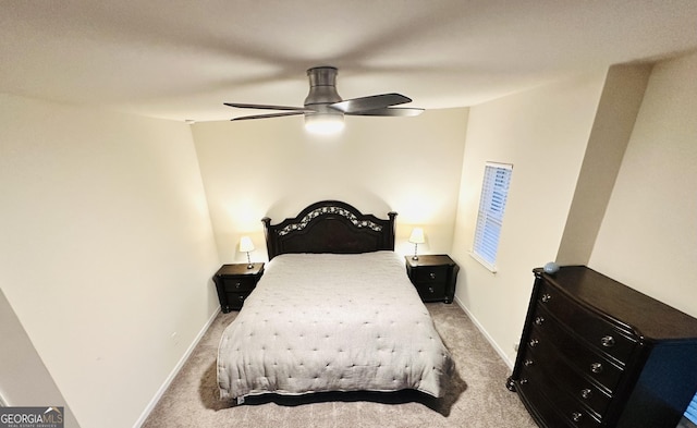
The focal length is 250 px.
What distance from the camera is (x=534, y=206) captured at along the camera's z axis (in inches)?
82.0

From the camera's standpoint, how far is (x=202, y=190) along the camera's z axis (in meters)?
3.17

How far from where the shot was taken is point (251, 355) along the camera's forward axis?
1.98 m

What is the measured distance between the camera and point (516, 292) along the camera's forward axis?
90.7 inches

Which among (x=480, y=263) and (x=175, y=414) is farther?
(x=480, y=263)

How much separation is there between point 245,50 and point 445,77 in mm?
1103

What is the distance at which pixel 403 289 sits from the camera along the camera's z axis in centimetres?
249

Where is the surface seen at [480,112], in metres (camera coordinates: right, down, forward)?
(1.46, -1.12, 2.82)

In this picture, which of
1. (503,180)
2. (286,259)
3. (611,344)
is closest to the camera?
(611,344)

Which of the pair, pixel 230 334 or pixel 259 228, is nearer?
pixel 230 334

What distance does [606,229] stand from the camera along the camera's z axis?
5.81 feet

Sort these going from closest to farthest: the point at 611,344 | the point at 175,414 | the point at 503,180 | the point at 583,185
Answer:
1. the point at 611,344
2. the point at 583,185
3. the point at 175,414
4. the point at 503,180

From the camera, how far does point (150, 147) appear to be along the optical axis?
229cm

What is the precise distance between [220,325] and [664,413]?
3.75 meters

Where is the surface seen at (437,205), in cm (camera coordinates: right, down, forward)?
(119, -12, 342)

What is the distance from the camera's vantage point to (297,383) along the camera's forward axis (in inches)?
78.3

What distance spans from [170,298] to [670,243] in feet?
12.1

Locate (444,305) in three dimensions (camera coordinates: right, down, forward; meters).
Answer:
(1.28, 1.21, 3.38)

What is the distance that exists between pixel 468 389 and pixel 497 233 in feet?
4.88

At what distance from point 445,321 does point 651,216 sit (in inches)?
83.3

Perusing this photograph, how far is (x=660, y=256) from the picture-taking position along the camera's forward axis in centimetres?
149

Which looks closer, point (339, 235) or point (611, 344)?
point (611, 344)

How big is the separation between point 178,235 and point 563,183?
134 inches
